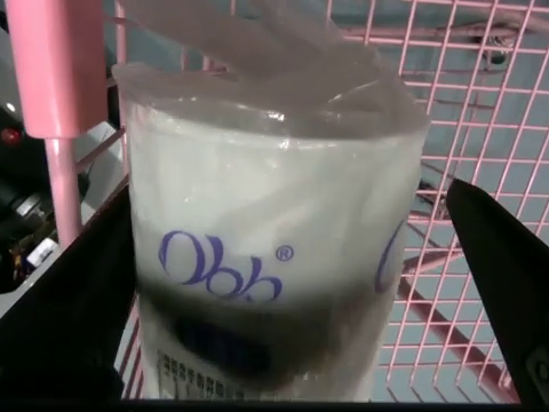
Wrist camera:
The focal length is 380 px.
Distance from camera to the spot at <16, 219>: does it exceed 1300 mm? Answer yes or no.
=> no
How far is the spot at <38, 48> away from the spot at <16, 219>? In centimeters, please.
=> 68.3
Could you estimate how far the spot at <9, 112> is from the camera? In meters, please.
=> 0.552
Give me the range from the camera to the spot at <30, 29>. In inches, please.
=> 3.7
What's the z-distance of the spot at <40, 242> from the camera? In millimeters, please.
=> 729
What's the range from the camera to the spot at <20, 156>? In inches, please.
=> 22.9
